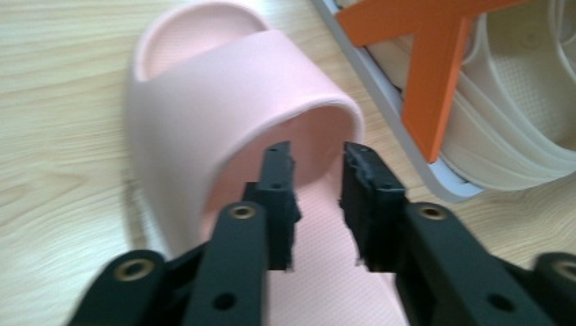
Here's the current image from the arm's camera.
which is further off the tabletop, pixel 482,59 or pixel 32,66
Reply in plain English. It's pixel 482,59.
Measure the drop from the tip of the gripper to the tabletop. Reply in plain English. I'd estimate 7.0cm.
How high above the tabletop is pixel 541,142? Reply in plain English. Its height is 6.0cm.
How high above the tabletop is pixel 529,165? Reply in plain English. It's 4.8cm up.
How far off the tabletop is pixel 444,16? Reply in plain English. Its height is 7.8cm.
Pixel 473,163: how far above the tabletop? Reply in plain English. It's 2.7cm up.
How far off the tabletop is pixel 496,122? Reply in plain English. It's 5.3cm up.
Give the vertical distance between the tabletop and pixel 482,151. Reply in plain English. It's 3.7cm up.
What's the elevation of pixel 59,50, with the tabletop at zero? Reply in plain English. Its height is 0.0cm.
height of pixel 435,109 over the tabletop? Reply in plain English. Its height is 4.1cm.
